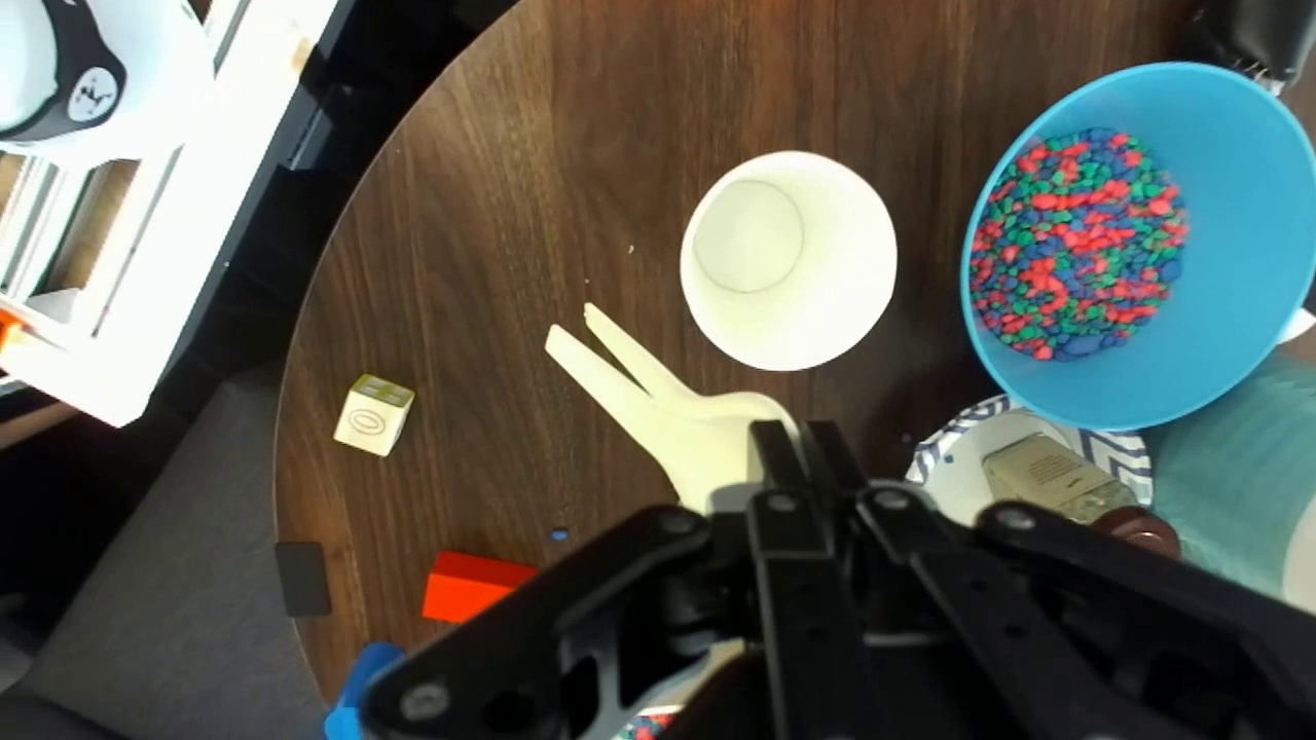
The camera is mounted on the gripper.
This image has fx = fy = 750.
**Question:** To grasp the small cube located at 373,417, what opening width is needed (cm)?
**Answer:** 3.3 cm

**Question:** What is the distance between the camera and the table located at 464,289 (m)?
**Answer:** 0.417 m

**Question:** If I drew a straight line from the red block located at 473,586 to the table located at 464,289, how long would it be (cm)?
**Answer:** 17.4 cm

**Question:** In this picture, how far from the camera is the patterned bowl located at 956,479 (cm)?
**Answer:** 45.8 cm

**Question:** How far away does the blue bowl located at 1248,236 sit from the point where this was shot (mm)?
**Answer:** 396 mm

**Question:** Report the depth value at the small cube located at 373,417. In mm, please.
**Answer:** 405 mm

